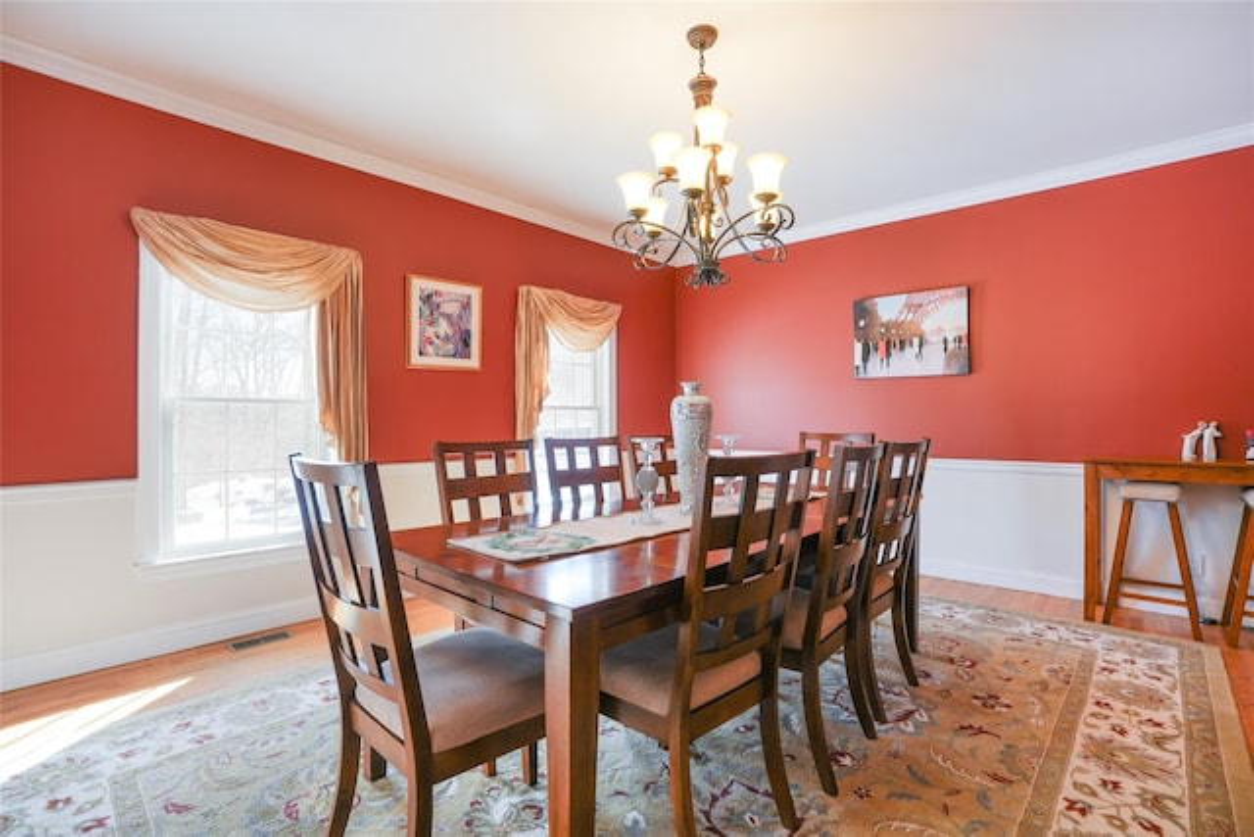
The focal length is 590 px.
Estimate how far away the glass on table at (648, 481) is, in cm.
225.4
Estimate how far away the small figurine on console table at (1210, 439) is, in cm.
321.3
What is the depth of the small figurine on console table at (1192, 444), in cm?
325.8
